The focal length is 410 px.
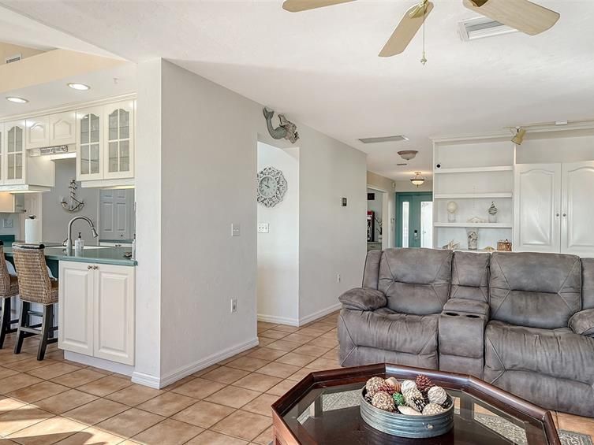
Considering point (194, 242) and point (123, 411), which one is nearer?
point (123, 411)

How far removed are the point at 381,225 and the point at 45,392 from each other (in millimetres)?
8699

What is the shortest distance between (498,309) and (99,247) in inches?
165

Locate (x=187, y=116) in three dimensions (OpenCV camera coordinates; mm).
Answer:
(-857, -833, 3255)

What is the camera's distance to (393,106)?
4.11 metres

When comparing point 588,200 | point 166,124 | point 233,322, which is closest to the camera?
point 166,124

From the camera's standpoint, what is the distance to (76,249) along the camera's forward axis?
395cm

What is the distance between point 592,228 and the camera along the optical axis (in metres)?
4.51

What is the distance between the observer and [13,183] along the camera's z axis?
471 cm

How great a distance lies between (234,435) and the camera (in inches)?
92.4

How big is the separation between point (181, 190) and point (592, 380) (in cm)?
303

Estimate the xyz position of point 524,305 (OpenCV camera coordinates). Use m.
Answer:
(1.73, 0.63, 3.13)

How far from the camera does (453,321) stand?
292 cm

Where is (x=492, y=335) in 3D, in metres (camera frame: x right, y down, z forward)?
(1.33, 0.76, 2.80)

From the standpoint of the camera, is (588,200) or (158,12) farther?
(588,200)

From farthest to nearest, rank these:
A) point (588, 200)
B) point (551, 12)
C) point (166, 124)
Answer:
point (588, 200) > point (166, 124) > point (551, 12)

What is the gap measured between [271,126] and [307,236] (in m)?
1.42

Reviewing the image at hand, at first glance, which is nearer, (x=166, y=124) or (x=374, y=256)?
(x=166, y=124)

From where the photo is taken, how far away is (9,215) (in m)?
5.65

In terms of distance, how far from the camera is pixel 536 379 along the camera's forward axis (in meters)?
2.64

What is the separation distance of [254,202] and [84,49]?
1.88 metres

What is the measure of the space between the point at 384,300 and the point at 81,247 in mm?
2859

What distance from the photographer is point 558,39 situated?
2577mm
